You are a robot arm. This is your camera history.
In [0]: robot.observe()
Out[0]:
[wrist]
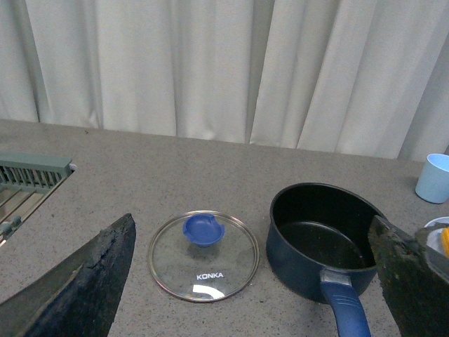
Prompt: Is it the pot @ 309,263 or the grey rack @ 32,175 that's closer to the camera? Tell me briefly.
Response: The pot is closest.

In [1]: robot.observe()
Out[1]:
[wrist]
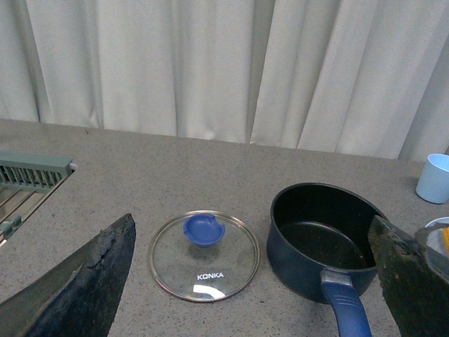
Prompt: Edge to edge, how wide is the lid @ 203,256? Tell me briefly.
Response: The lid @ 203,256: about 16.6 cm.

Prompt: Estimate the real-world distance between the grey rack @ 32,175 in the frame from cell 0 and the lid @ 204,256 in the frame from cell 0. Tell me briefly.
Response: The distance is about 46.6 cm.

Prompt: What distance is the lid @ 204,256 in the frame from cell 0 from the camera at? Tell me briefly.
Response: I'd estimate 42.0 cm.

